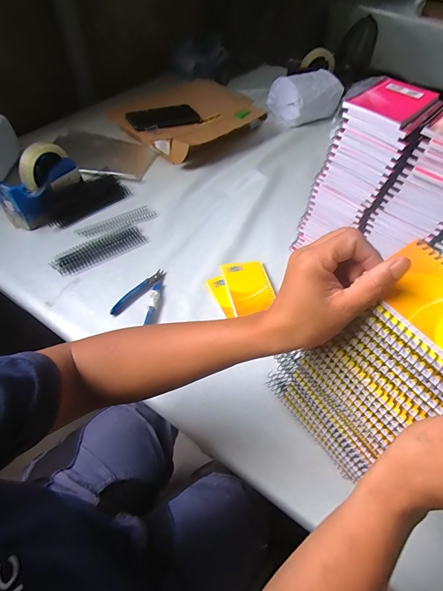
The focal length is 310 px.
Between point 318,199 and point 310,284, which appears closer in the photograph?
point 310,284

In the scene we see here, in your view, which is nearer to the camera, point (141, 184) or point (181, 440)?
point (141, 184)

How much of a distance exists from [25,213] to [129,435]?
1.496 feet

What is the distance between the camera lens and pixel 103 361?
0.30 m

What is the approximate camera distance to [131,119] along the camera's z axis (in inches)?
30.39

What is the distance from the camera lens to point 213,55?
3.384ft

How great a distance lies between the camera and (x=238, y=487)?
1.745 feet

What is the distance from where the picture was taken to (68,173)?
0.64 m

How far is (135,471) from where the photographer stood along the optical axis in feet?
1.69

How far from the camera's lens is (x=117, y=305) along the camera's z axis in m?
0.52

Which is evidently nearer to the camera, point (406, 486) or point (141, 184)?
point (406, 486)

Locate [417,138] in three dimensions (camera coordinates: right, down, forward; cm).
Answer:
(24.7, -19.8, 39.7)

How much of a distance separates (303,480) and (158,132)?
0.76 meters

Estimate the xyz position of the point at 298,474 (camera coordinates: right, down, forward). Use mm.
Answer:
(98, 228, 401)

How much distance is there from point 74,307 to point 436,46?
6.620ft

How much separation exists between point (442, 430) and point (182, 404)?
31.9 centimetres

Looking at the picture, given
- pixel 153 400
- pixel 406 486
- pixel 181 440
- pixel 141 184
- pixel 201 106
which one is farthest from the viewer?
pixel 181 440

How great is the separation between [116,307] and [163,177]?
0.39 m

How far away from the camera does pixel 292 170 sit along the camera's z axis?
816 millimetres

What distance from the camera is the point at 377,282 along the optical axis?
0.23m

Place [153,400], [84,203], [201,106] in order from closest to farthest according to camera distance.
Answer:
1. [153,400]
2. [84,203]
3. [201,106]

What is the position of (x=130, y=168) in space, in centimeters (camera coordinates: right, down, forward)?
(-23.0, -32.2, 79.2)

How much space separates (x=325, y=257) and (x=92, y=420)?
51.9cm
